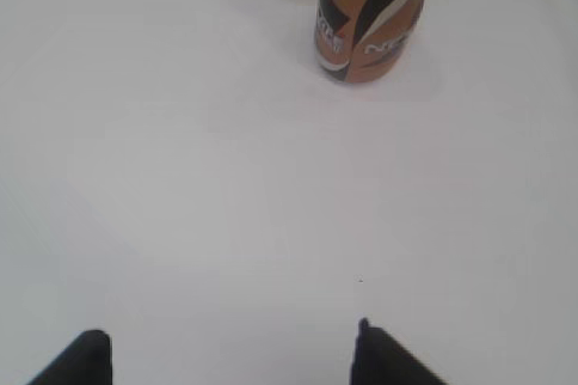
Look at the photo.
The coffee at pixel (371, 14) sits 9.5 inches from the gripper's fingertips.
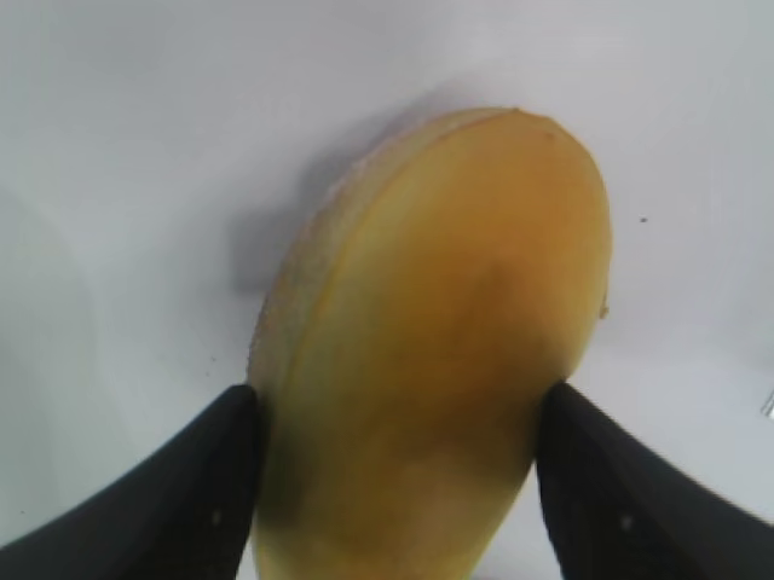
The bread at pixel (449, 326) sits 1.3 inches from the gripper's fingertips.
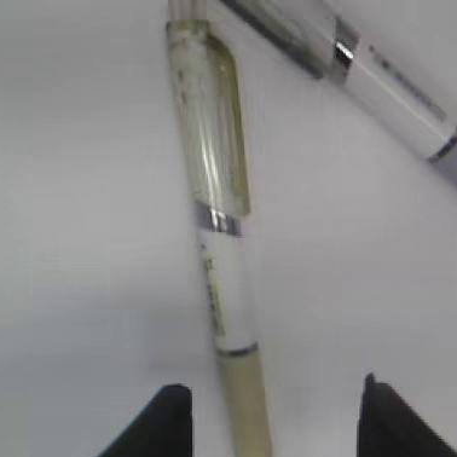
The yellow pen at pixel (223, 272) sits 1.9 inches from the gripper's fingertips.
